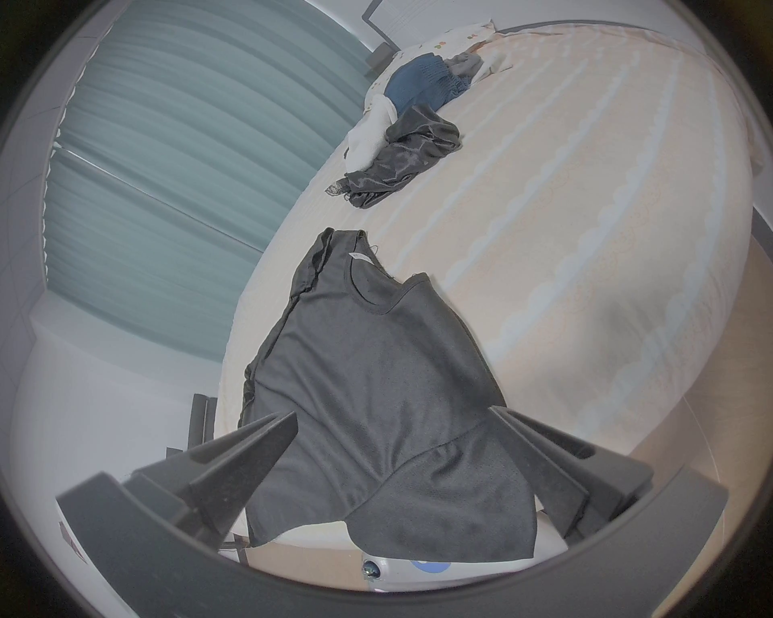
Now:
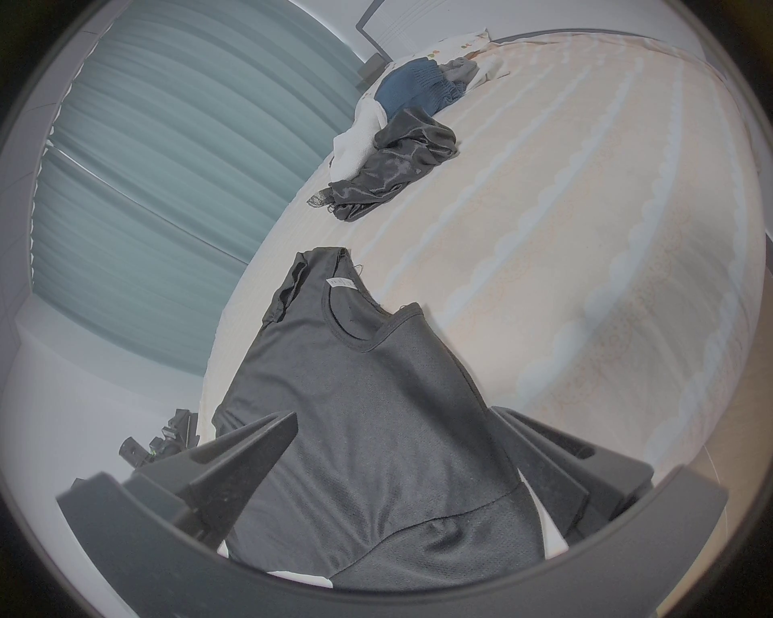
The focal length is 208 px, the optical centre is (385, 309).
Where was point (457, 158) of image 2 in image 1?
[459, 151]
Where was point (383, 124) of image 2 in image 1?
[393, 120]
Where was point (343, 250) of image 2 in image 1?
[361, 232]
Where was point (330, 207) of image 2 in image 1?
[346, 195]
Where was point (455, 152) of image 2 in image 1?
[459, 145]
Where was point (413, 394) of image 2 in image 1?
[421, 343]
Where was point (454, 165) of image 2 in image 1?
[457, 157]
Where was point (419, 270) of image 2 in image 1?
[426, 248]
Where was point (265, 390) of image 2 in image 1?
[290, 360]
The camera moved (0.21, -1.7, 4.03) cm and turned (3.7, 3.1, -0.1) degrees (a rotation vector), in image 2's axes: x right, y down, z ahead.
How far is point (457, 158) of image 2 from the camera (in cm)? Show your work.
Match in image 1: (459, 151)
Lens distortion: too large to triangulate
Depth ~ 21.7 cm
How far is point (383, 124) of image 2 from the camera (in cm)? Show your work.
Match in image 1: (393, 120)
Lens distortion: too large to triangulate
Depth ~ 27.4 cm
